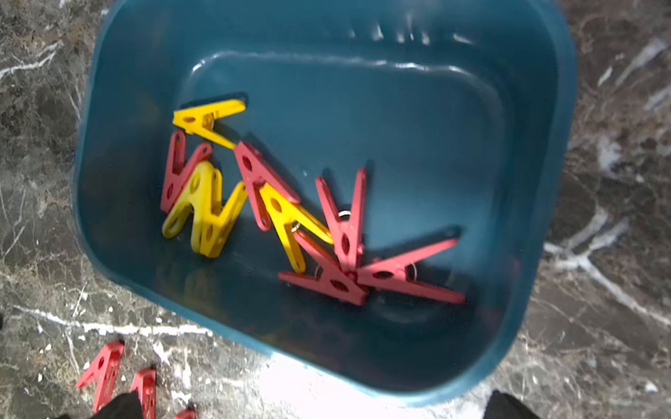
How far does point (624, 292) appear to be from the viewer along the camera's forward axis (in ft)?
0.563

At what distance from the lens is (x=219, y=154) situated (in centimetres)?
24.2

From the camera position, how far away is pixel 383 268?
192 millimetres

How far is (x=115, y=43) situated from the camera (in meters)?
0.201

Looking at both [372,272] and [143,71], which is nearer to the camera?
[372,272]

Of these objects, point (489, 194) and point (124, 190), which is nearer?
point (489, 194)

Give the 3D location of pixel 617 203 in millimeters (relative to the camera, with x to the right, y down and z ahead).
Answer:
(131, -3, 173)

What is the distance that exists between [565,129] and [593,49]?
0.088m

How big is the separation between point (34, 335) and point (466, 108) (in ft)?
1.353

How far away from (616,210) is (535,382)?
3.43 inches

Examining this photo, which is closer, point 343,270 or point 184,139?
point 343,270

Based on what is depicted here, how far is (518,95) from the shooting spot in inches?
6.71

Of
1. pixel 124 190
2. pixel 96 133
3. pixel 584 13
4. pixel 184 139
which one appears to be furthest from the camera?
pixel 184 139

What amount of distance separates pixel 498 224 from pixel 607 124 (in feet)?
0.219

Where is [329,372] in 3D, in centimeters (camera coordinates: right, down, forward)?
(-0.3, 6.4, 14.6)

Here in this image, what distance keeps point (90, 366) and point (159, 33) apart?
248 millimetres

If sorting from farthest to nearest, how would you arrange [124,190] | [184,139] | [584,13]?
1. [184,139]
2. [124,190]
3. [584,13]

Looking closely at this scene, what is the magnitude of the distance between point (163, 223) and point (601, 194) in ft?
0.869

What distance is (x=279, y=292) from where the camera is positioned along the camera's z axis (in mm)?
214

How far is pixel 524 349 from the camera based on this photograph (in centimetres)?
18.4

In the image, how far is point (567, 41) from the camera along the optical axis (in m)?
0.122

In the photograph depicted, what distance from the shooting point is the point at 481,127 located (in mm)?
188

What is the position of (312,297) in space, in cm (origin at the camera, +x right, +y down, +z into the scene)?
(-1.5, 5.0, 20.9)
